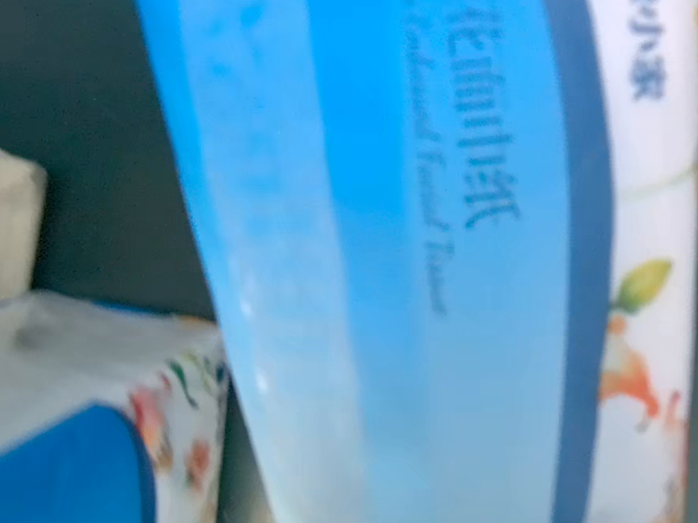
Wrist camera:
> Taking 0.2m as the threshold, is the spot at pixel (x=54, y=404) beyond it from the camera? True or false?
false
